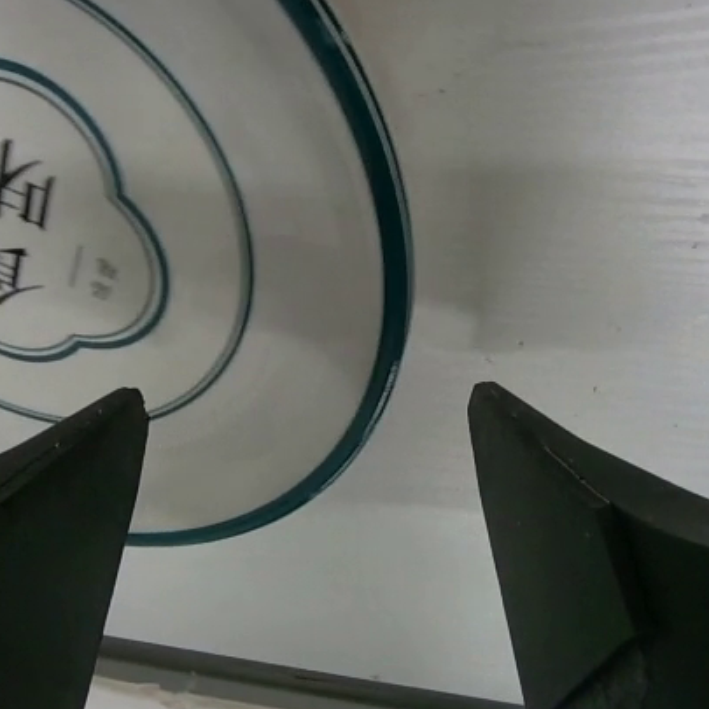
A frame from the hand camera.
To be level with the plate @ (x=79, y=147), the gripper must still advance 4.4 centimeters.
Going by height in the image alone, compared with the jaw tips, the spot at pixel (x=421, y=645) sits lower.
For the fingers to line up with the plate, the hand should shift 5.0 centimeters left.
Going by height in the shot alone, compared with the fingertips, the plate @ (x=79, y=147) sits higher.
